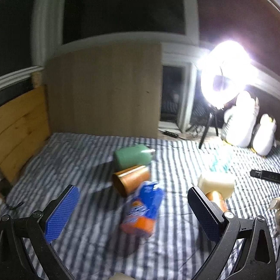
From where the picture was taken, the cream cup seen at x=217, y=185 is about 29.1 centimeters away.
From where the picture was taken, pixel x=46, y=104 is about 55.9 centimeters away.
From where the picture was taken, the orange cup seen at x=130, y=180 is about 30.3 centimeters away.
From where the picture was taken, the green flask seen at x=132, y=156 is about 38.2 centimeters away.
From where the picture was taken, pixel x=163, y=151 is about 49.9 centimeters away.
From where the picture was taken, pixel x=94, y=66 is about 47.7 centimeters away.
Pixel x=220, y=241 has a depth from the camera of 4.2 centimeters.
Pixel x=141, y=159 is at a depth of 39.2 centimeters.
